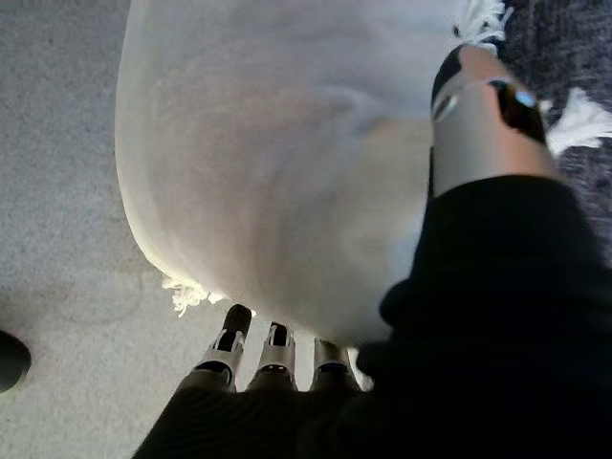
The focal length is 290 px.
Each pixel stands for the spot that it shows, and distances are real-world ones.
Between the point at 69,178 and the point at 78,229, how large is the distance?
0.058m

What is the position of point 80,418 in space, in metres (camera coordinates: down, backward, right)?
(0.215, -0.338, -0.259)

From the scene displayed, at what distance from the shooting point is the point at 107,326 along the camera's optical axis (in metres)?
0.350

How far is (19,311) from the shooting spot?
31.4cm

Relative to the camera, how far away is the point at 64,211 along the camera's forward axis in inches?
12.98

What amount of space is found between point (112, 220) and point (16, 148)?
0.115 meters

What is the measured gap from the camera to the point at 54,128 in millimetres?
324

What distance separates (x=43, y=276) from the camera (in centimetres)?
32.3

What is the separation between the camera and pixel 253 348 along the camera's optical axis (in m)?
0.427

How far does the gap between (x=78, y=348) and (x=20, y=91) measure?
0.291m

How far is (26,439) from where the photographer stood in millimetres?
314

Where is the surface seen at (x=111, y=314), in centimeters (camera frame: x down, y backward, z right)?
(9.6, -35.1, -23.0)

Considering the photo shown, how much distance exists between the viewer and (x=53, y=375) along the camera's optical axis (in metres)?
0.326

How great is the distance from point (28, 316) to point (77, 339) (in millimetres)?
56
